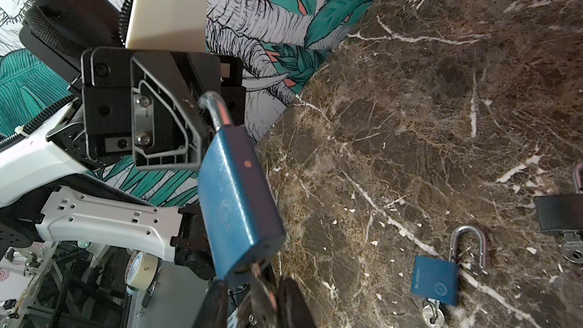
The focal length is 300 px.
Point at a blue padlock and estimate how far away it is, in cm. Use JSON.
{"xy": [245, 230], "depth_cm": 8.8}
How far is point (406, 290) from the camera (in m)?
0.31
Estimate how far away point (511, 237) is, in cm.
26.3
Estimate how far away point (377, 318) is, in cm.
31.8
